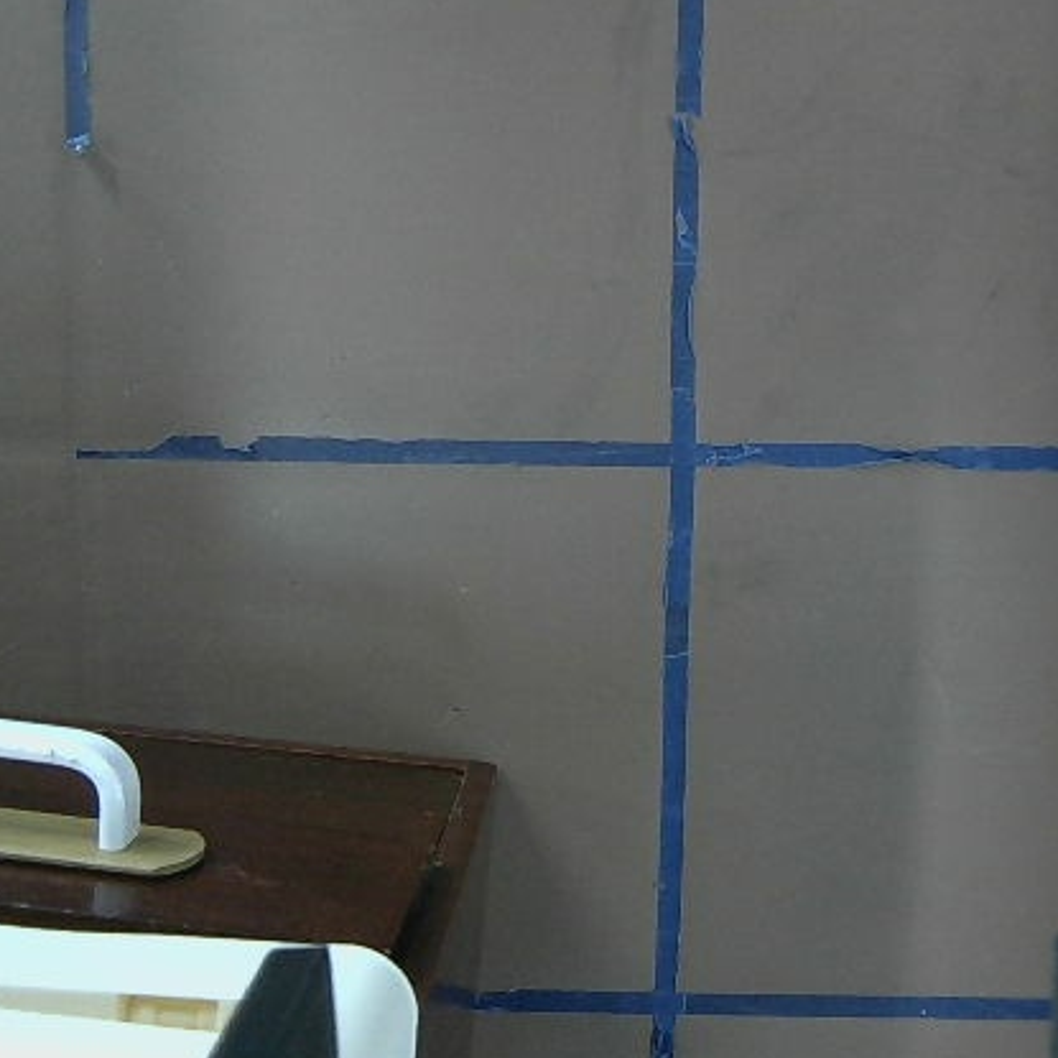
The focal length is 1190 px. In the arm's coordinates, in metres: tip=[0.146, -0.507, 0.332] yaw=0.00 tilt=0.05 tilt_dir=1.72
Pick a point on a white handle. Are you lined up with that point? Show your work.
White handle: pixel (77, 750)
Spot straight below the gripper: (634, 631)
Error right in the picture ~ -0.160 m
Error up in the picture ~ -0.008 m
Picture right, in the arm's axes = (cos(yaw), sin(yaw)) = (cos(0.00), sin(0.00)) = (1.000, 0.000)
Picture up, in the arm's axes = (-sin(yaw), cos(yaw)) = (0.000, 1.000)
Move = error right * picture right + error up * picture up = -0.160 * (1.000, 0.000) + (-0.008) * (0.000, 1.000) = (-0.160, -0.008) m
New position = tip + move = (0.146, -0.507) + (-0.160, -0.008) = (-0.014, -0.515) m
Distance to move = sqrt((-0.160)**2 + (-0.008)**2) = 0.160 m
Lined up (within 0.02 m)? 0.160 >= 0.02, so no
